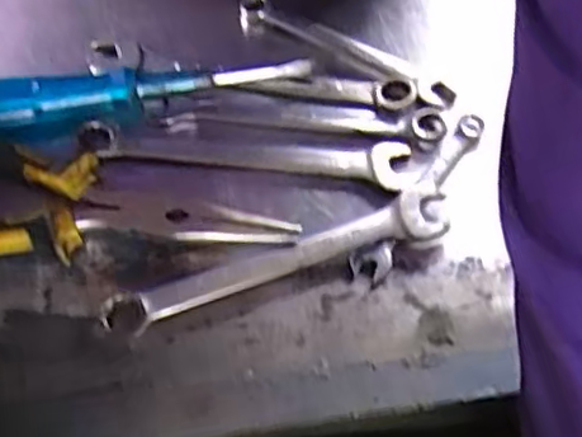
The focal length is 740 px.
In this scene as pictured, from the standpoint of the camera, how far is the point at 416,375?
327 mm

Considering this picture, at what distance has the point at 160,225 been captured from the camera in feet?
1.117

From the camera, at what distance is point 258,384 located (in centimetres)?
32.5

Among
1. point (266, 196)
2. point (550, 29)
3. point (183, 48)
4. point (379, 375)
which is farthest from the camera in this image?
point (183, 48)

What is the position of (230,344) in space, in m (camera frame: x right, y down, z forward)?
(-0.027, 0.057, 0.331)

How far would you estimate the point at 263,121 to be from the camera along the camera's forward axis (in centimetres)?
38.7

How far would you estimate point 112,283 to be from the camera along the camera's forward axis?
34.5 centimetres

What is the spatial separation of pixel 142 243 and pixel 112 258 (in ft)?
0.058

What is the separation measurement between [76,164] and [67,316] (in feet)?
0.231

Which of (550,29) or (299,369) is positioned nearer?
(550,29)

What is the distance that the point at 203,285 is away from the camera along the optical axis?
0.334 m

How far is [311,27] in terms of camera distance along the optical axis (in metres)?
0.411

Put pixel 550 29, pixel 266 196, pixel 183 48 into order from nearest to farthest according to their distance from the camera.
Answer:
1. pixel 550 29
2. pixel 266 196
3. pixel 183 48

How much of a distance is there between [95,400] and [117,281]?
0.057 meters

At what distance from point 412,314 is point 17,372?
17.9 cm

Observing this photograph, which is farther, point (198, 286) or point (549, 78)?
point (198, 286)

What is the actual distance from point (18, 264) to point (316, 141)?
158 mm

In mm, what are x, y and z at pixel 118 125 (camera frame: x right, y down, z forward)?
(-89, -48, 382)

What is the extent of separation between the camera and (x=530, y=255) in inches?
8.84

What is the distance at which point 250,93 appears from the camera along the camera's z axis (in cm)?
39.1

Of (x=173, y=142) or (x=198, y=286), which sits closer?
(x=198, y=286)

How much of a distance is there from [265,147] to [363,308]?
0.099 m

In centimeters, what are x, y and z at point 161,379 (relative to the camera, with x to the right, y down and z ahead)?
(-5.7, 7.1, 32.5)
